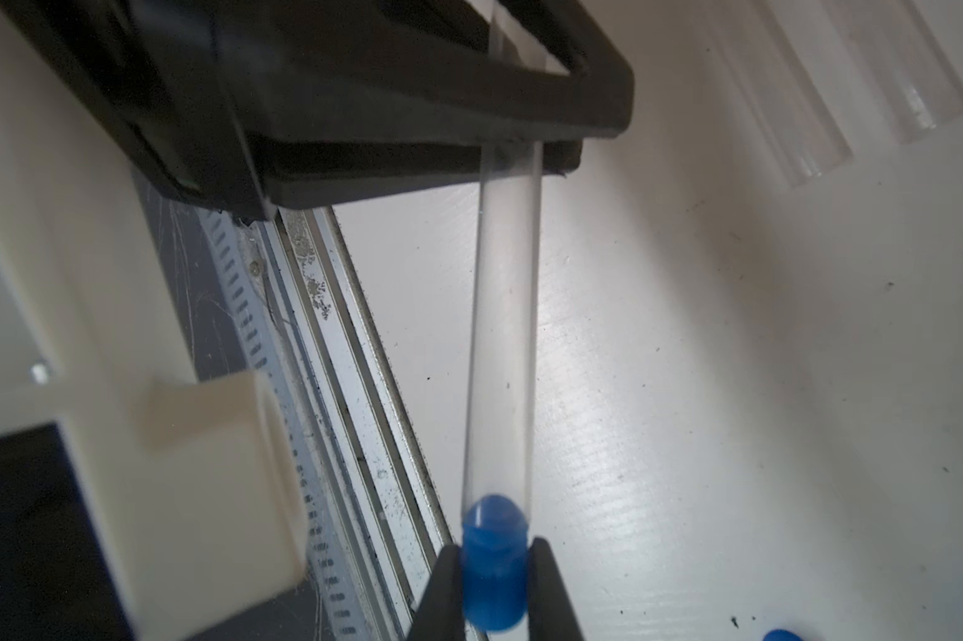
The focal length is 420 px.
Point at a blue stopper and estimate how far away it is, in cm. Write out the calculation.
Position in the image: (496, 607)
Opposite edges: (461, 562), (526, 563)
Size in the image = √((526 - 461)² + (563 - 562)²) = 65 px
Real size ≈ 1.3 cm
Distance = focal length · real size / size in the image = 420 · 1.3 / 65 = 8.4 cm
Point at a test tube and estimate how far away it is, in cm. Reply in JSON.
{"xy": [894, 49], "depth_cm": 13.3}
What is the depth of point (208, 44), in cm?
6.1
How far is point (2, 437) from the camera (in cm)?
4.6
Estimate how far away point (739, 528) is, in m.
0.168
